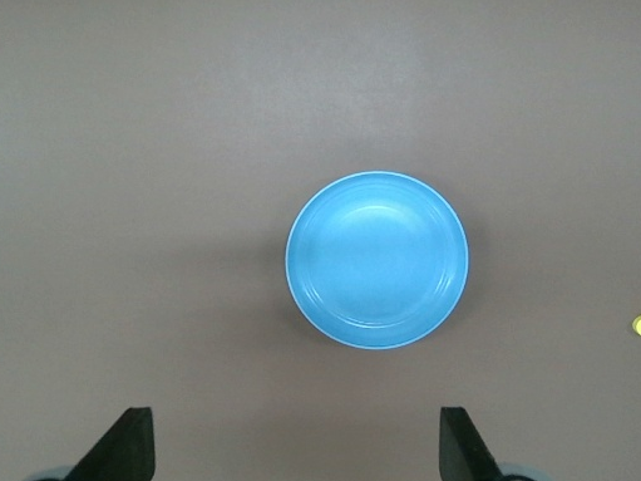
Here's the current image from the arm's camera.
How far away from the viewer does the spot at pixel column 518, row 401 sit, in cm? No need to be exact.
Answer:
about 57 centimetres
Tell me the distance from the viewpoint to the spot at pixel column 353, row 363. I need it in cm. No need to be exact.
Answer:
about 57 centimetres
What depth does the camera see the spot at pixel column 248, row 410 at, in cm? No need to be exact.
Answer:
about 58 centimetres
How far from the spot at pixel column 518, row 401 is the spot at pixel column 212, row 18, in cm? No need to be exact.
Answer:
about 55 centimetres
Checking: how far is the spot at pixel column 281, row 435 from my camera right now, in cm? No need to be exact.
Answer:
about 59 centimetres
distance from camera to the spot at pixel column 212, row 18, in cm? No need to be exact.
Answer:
about 51 centimetres
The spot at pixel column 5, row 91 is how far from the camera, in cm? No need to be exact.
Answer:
about 53 centimetres
